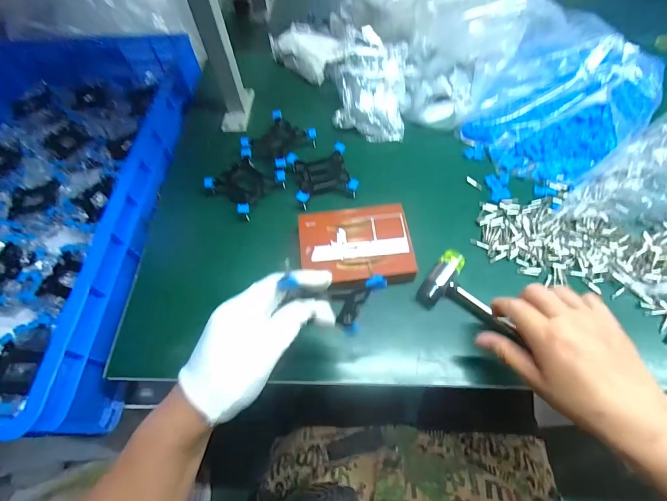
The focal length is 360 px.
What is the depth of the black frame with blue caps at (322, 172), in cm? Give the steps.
Edge pixels: (295, 196), (358, 180)
True size ≈ 9.5 cm
Size in the image = √((358 − 295)² + (196 − 180)²) = 65 px
Depth = focal length × true size / size in the image = 360 × 9.5 / 65 = 52.6 cm
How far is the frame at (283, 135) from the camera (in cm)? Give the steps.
Edge pixels: (240, 155), (314, 128)
True size ≈ 12.3 cm
Size in the image = √((314 − 240)² + (155 − 128)²) = 79 px
Depth = focal length × true size / size in the image = 360 × 12.3 / 79 = 56.1 cm
